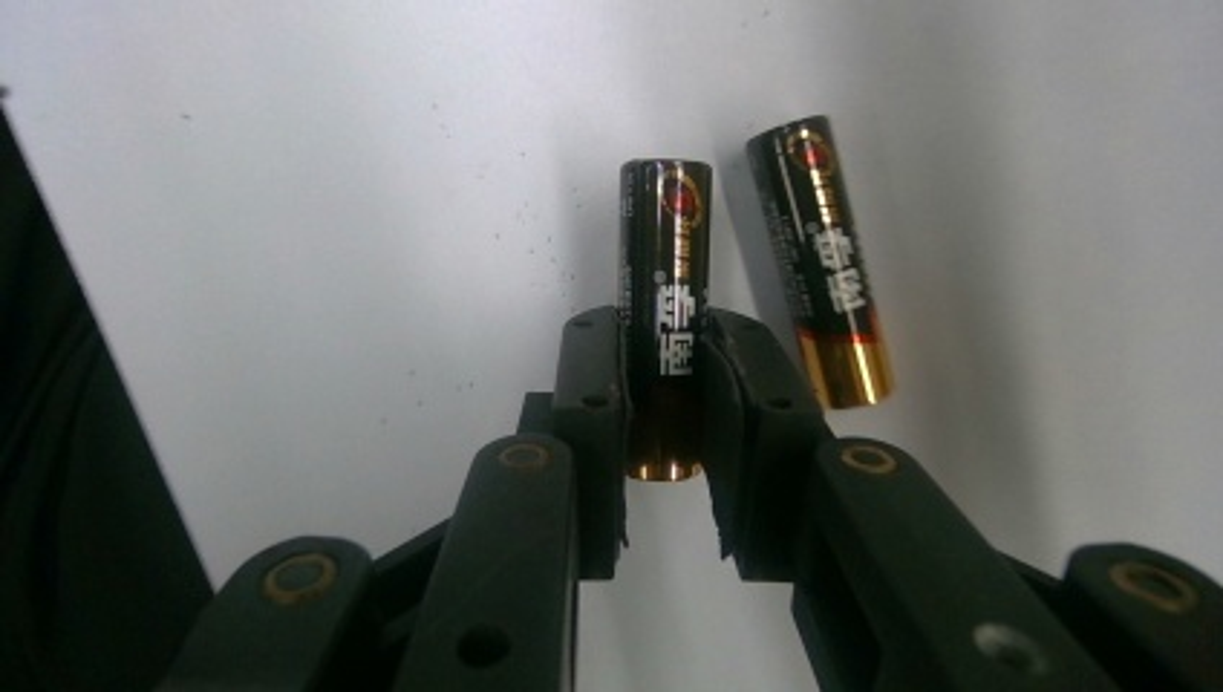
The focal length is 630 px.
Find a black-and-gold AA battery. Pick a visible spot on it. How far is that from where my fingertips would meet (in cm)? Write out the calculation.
Where the fingertips would meet: at (660, 382), depth ≈ 11.2 cm
Black-and-gold AA battery: at (791, 151), depth ≈ 10.0 cm
Ahead = object depth - fingertip depth = 10.0 - 11.2 = -1.2 cm
Right of the fingertips ≈ 2.0 cm
Down from the fingertips ≈ -3.8 cm
Distance = √(ahead² + right² + down²) = √((-1.2)² + 2.0² + (-3.8)²) = 4.5 cm
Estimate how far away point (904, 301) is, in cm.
11.8
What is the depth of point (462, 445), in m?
0.120
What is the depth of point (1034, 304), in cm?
11.9
